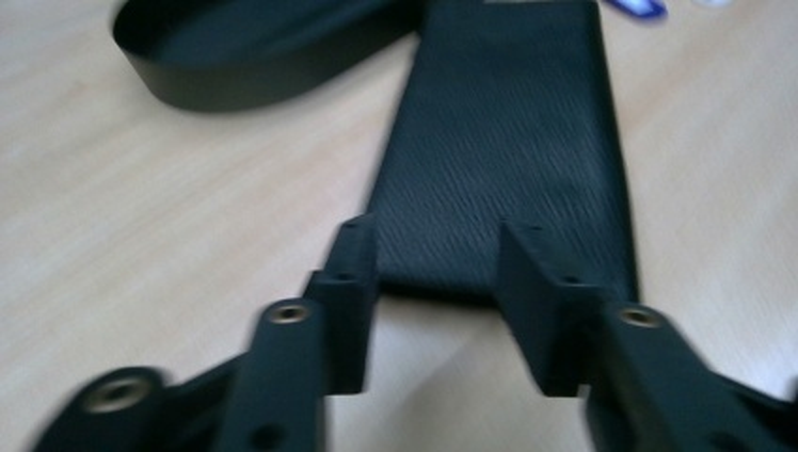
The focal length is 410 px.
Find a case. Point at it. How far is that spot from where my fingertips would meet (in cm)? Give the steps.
Where the fingertips would meet: at (434, 253), depth ≈ 11.4 cm
Case: at (509, 142), depth ≈ 17.2 cm
Forward = object depth − fingertip depth = 17.2 − 11.4 = 5.8 cm
Right of the fingertips ≈ 3.7 cm
Down from the fingertips ≈ -4.3 cm
Distance = √(forward² + right² + down²) = √(5.8² + 3.7² + (-4.3)²) = 8.1 cm
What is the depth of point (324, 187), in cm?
18.6
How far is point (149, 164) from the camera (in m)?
0.206
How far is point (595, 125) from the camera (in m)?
0.177
